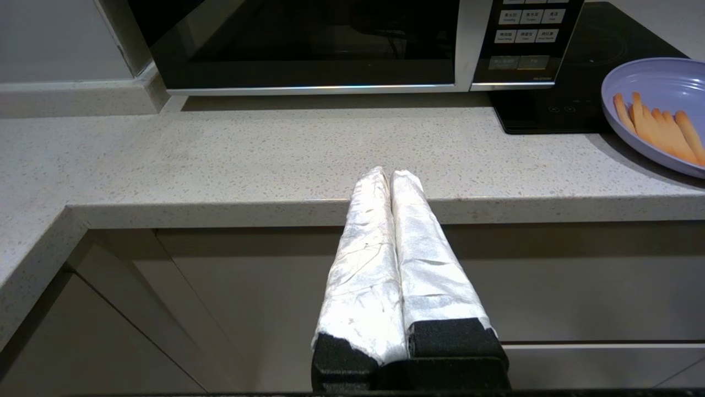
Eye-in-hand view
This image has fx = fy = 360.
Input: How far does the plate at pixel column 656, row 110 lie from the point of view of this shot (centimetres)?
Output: Maybe 40.4 centimetres.
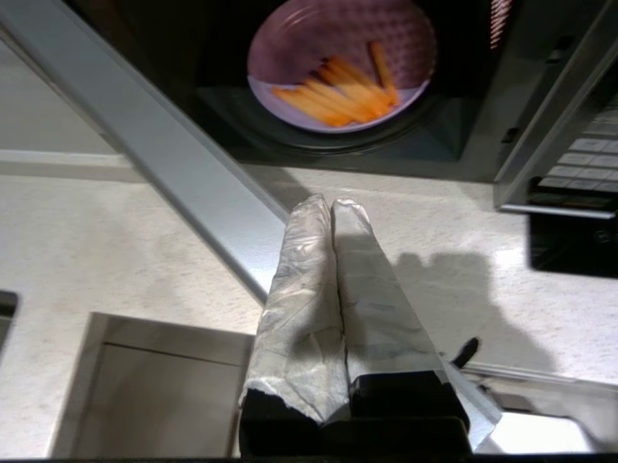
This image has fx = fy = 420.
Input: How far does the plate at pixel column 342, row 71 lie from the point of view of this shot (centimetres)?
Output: Maybe 47.2 centimetres.
